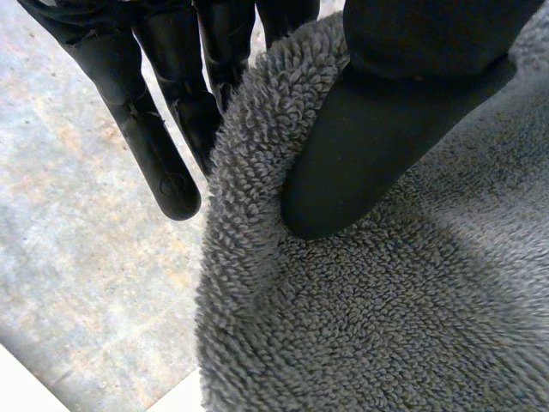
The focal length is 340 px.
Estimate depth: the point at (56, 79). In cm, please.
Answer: 51.8
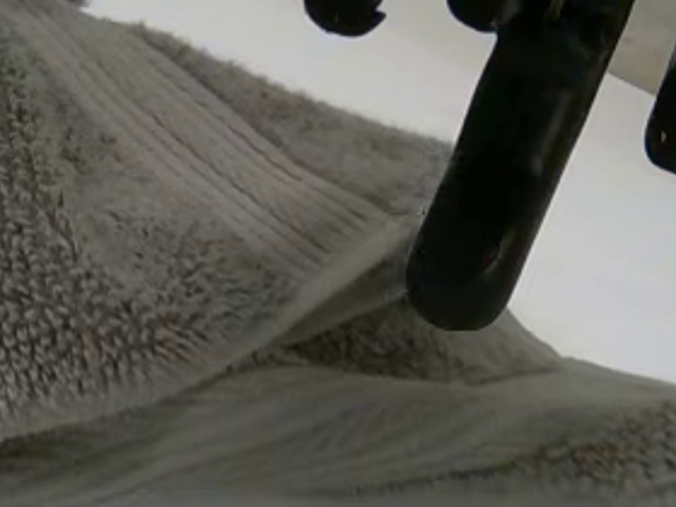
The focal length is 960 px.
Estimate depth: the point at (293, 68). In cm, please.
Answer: 47.9
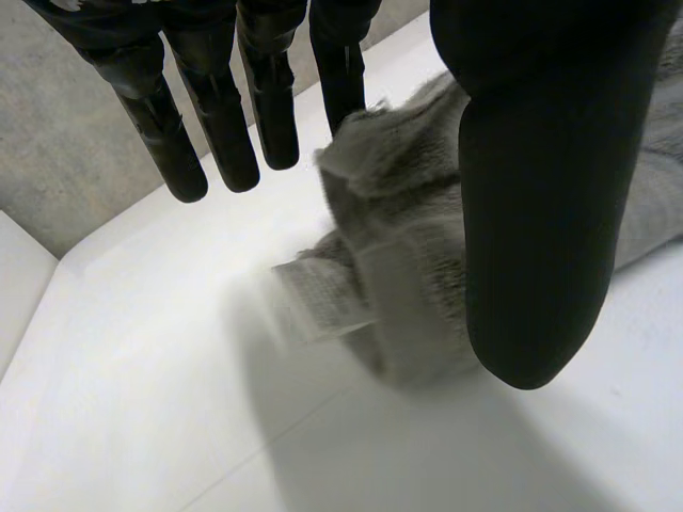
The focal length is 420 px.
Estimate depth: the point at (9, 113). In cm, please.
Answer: 52.3
